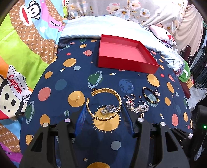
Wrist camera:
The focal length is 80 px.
Give me the range from the camera to the silver watch near (109,110).
A: 18.4 cm B: 30.8 cm
A
In terms of depth, which comes first from the camera: the spot at (121,50) or the spot at (88,63)?
A: the spot at (88,63) B: the spot at (121,50)
A
Estimate how far from the lens the spot at (97,15) is.
A: 84.3 cm B: 281.7 cm C: 126.1 cm D: 188.5 cm
A
Next: the spot at (54,127) or the spot at (39,51), which is closer to the camera?
A: the spot at (54,127) B: the spot at (39,51)
A
What's the distance to the red box near (124,55) from the camera position?
A: 34.8 cm B: 145.1 cm C: 71.1 cm
A
What's the range from the camera to the spot at (136,54)?
A: 37.6 cm B: 70.1 cm C: 130.8 cm
A
